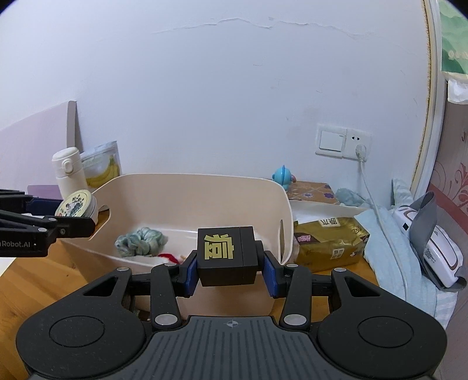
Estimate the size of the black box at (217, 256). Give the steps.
Actual size ≈ 3.5 cm
Edges: (197, 257), (256, 255)
Apparent size = √((256 − 197)² + (257 − 255)²) = 59 px
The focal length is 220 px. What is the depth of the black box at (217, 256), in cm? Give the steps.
Distance = focal length × actual size / apparent size = 220 × 3.5 / 59 = 13.1 cm
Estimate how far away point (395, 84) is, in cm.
42.8
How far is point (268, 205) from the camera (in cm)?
34.3
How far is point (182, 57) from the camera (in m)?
0.481
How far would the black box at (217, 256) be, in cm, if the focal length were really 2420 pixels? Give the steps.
Distance = focal length × actual size / apparent size = 2420 × 3.5 / 59 = 143.6 cm
